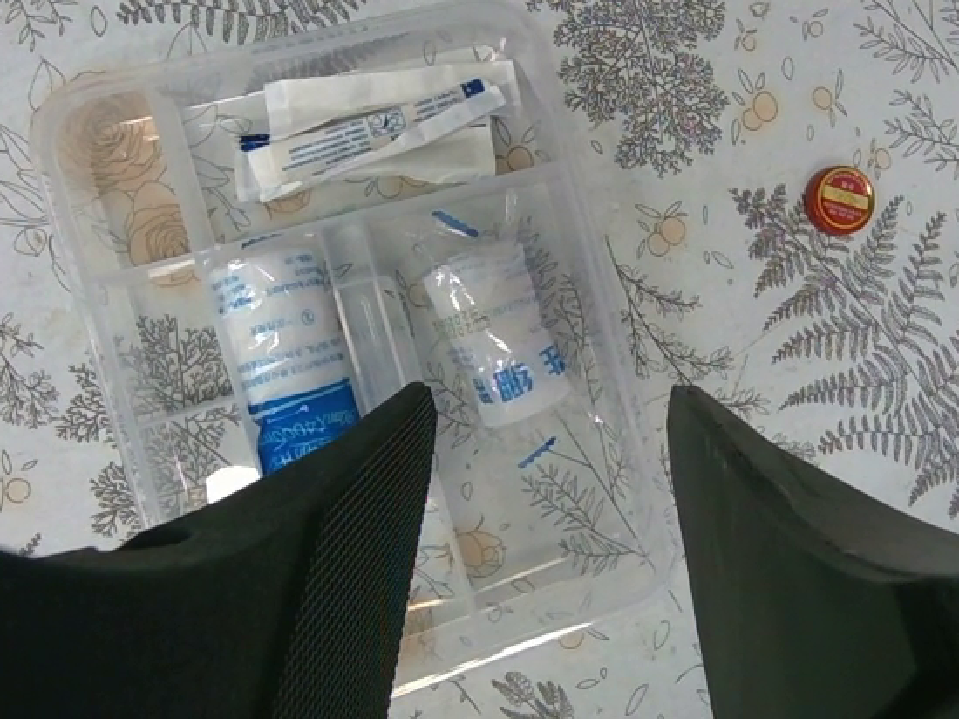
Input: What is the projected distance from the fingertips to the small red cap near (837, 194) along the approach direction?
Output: 0.131 m.
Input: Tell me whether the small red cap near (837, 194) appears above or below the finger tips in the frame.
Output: Above.
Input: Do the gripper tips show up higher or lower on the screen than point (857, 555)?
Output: Higher.
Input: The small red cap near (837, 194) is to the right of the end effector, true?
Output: Yes.
